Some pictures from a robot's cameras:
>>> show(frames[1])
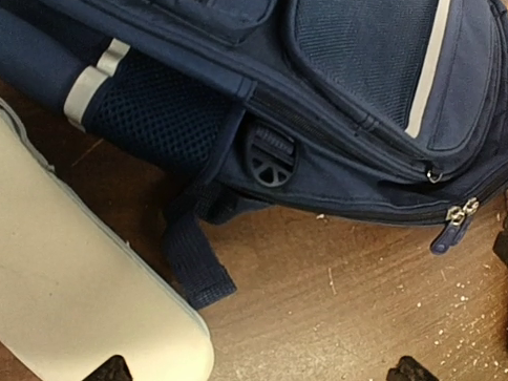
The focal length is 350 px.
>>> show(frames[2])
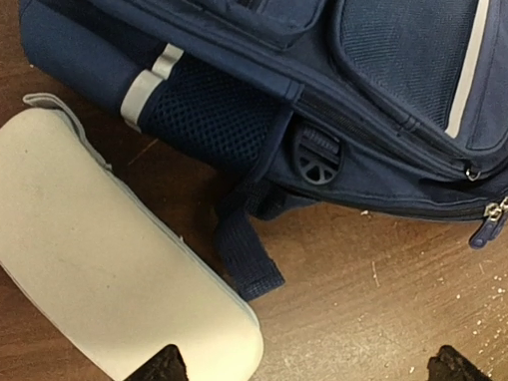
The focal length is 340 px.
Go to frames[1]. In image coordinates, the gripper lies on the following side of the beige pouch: right.
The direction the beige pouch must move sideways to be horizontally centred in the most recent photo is right.
